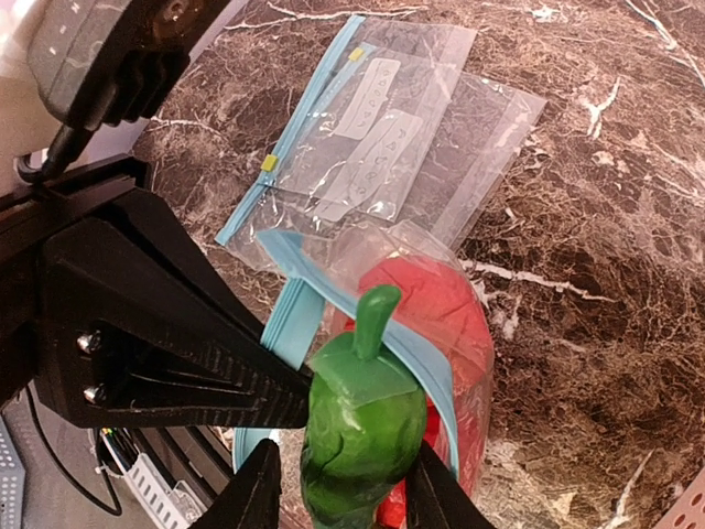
[request] Range to pixel (453, 191)?
Options: 115 mm | 247 mm
[reply] 247 mm
[request] I'd like the distance from the camera to pixel (237, 179).
Options: 225 mm | 332 mm
[reply] 332 mm
[request] Find the distance between pixel (402, 19) and the camera.
Options: 313 mm | 544 mm | 180 mm
[reply] 313 mm
[request] As seen in the photo, which lies farther from the camera: pixel (360, 231) or pixel (151, 386)?
Options: pixel (360, 231) | pixel (151, 386)
[reply] pixel (360, 231)
[request] Which is the closer of the two, pixel (120, 424) or pixel (597, 298)?
Options: pixel (597, 298) | pixel (120, 424)
[reply] pixel (120, 424)
[request] I need the actual distance from pixel (402, 19) to pixel (120, 424), not the on-screen one.
Options: 383 mm | 679 mm
[reply] 383 mm
